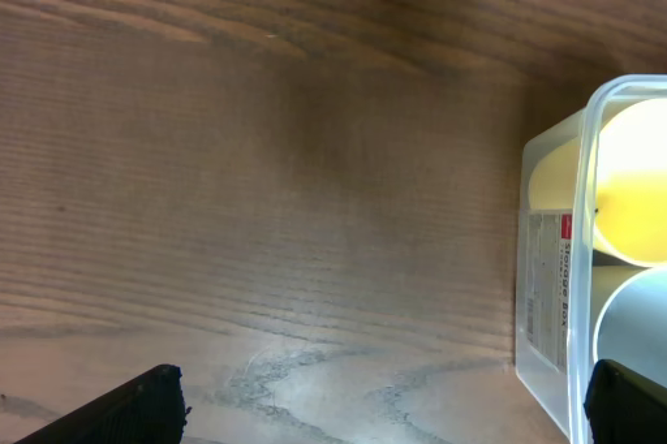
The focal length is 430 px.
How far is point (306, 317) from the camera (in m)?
0.273
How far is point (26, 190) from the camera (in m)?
0.253
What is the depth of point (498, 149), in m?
0.278
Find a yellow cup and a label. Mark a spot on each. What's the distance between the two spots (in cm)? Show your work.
Yellow cup: pixel (665, 155), depth ~ 22.0 cm
Label: pixel (549, 223), depth ~ 22.8 cm
Offset across the image ~ 6.8 cm
Depth offset = 22.8 - 22.0 = 0.8 cm
Distance = sqrt(offset across the image**2 + depth offset**2) = sqrt(6.8**2 + 0.8**2) = 6.8 cm
